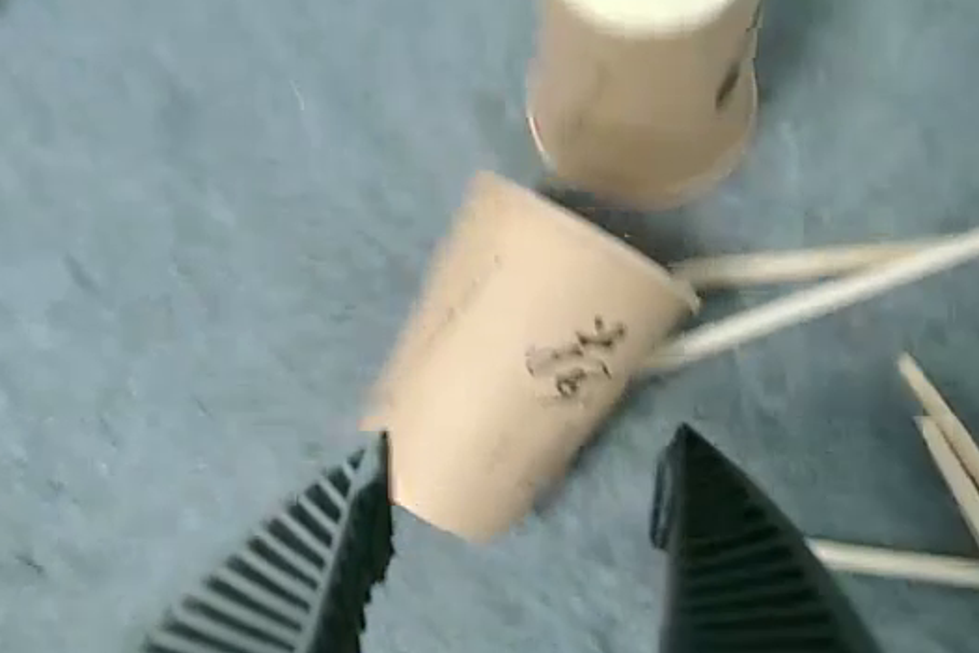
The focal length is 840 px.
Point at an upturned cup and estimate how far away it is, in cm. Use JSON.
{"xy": [648, 49], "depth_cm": 19.5}
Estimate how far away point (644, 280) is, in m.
0.196
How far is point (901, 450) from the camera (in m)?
0.239
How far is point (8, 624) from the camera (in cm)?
27.6
